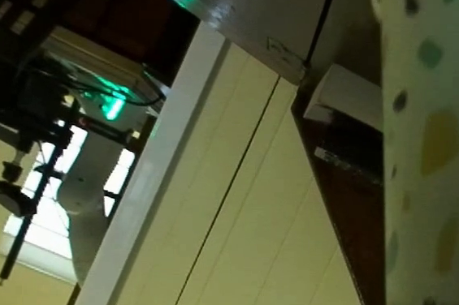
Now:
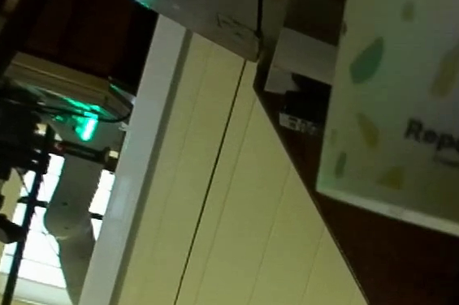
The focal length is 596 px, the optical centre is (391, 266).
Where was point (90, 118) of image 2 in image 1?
[118, 98]
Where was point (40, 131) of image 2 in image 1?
[66, 103]
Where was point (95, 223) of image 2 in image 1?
[107, 202]
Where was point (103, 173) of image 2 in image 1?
[123, 154]
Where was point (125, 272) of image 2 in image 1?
[132, 264]
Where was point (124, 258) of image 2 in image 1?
[134, 249]
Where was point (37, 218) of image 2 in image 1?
[51, 188]
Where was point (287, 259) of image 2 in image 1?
[296, 271]
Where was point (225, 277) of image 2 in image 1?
[231, 281]
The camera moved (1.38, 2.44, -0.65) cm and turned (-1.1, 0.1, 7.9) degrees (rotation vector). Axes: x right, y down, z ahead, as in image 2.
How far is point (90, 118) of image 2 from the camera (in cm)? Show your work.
In image 1: (118, 98)
Lens distortion: small
Corrected for the turn = (118, 98) rotated by (1.1, -0.1, -7.9) degrees = (94, 125)
Shift in y = 125 - 118 = 7 px, too small to triangulate
Estimated depth ≈ 190.9 cm
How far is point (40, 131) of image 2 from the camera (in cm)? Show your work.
In image 1: (66, 103)
Lens distortion: small
Corrected for the turn = (66, 103) rotated by (1.1, -0.1, -7.9) degrees = (43, 137)
Shift in y = 137 - 131 = 6 px, too small to triangulate
Estimated depth ≈ 185.1 cm
